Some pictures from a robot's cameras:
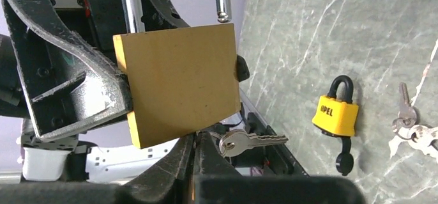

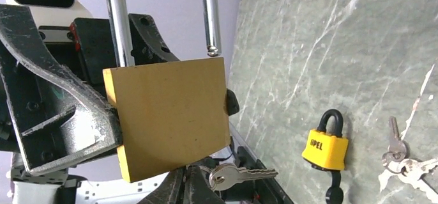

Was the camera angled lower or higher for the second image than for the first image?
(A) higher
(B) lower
(A)
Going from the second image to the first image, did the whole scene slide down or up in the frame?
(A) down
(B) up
(B)
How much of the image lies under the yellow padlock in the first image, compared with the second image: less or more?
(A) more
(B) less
(A)
